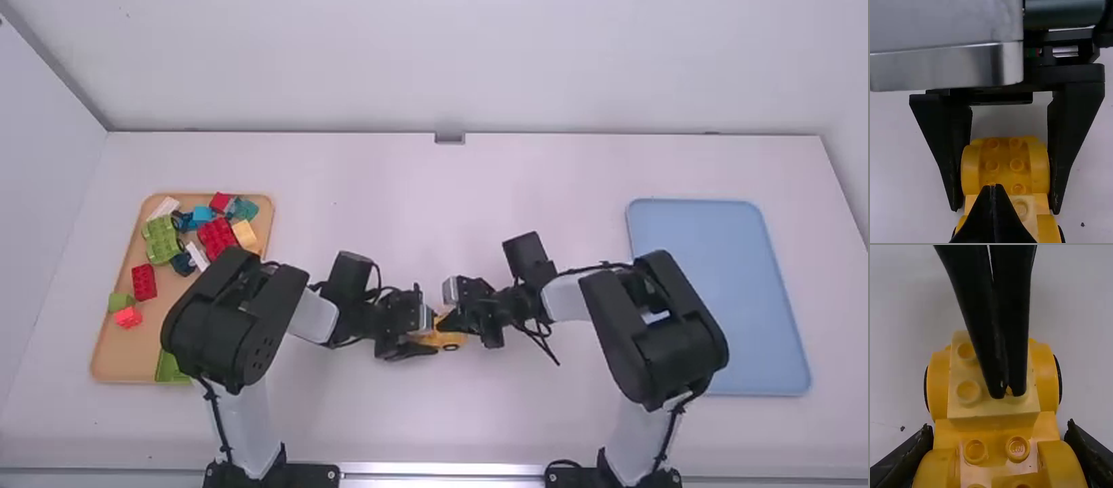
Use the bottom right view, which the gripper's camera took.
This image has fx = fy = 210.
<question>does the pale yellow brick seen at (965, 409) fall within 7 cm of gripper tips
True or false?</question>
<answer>True</answer>
